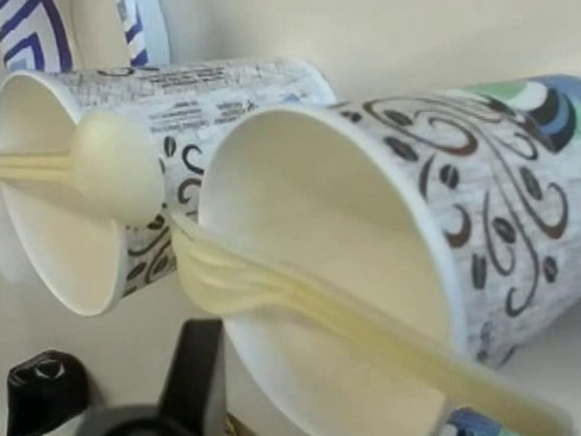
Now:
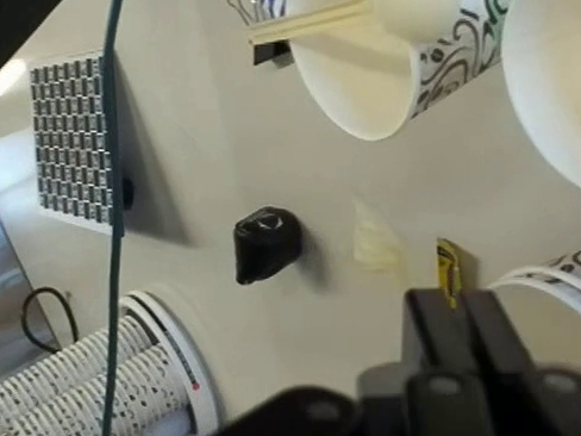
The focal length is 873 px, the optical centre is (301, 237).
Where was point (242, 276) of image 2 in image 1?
[13, 432]
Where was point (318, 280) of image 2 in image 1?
out of view
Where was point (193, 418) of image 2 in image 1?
out of view
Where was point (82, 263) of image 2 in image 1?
out of view
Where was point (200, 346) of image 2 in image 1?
out of view
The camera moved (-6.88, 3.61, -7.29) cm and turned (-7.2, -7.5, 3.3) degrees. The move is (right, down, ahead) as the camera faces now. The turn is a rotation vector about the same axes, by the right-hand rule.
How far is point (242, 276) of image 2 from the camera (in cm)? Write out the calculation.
Same point in image 1: (13, 432)
Lens distortion: small
With the camera's turn undone = (13, 432) rotated by (7.2, 7.5, -3.3) degrees = (148, 327)
Disparity in x = 148 - 242 = -94 px
Pixels from centre = 148 - 301 = -153 px
Depth = (focal length * move right - pixels from centre * move ahead) / disparity = (873 * (-6.88) - (-153) * (-7.29)) / (-94) = (-6006.24 - 1115.37) / (-94) = -7121.61 / (-94) = 75.8 cm
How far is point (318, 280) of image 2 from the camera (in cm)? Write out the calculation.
Same point in image 1: out of view, so can't triangulate
Estimated depth ≈ 78.0 cm
